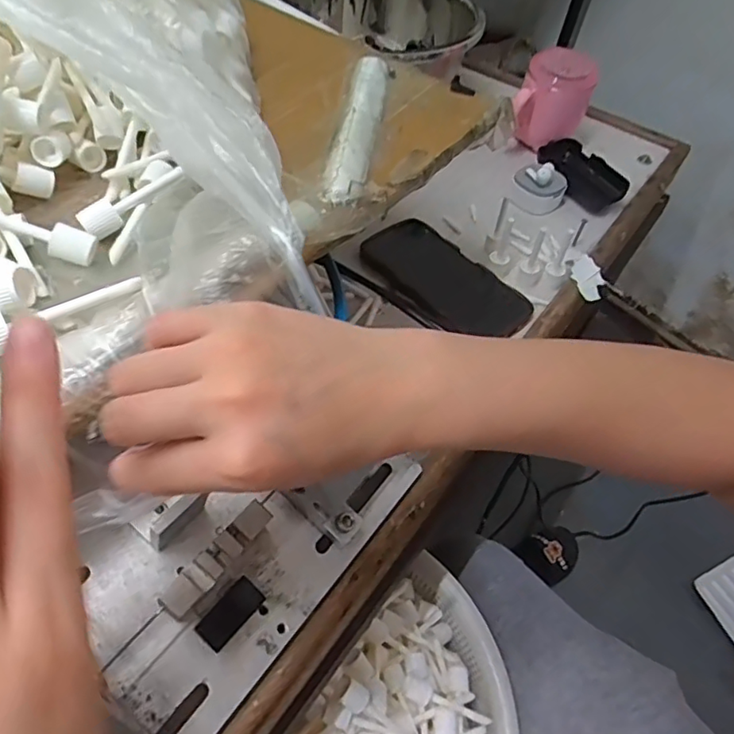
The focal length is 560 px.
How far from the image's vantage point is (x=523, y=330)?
0.509 meters

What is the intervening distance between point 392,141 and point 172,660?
354mm

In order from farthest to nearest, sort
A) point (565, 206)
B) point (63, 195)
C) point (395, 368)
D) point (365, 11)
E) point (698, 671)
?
1. point (698, 671)
2. point (365, 11)
3. point (565, 206)
4. point (63, 195)
5. point (395, 368)

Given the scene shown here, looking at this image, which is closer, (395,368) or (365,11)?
(395,368)

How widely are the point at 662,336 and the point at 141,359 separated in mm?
1607

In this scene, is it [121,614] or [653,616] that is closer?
[121,614]

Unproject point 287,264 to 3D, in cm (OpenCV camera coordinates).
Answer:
(-3.7, -4.8, 26.5)

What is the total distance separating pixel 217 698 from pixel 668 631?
3.597 ft

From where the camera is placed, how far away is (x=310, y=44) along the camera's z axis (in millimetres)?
476

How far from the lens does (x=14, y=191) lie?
34.2cm

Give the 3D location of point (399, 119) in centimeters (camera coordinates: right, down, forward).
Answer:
(2.4, -18.3, 41.6)

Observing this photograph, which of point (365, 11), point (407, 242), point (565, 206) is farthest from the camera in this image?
point (365, 11)

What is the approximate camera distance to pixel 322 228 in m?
0.329

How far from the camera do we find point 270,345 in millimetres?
207

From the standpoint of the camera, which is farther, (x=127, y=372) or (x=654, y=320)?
(x=654, y=320)

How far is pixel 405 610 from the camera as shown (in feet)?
1.708

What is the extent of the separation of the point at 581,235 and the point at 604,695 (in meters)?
0.429

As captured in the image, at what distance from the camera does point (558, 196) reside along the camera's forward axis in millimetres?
624

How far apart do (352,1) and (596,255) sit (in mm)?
443

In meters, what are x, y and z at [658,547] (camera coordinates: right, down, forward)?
(0.577, 0.357, 1.111)

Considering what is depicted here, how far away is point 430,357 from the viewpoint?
0.761 ft

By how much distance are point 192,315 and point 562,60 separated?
2.036 ft

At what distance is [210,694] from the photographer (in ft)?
0.993
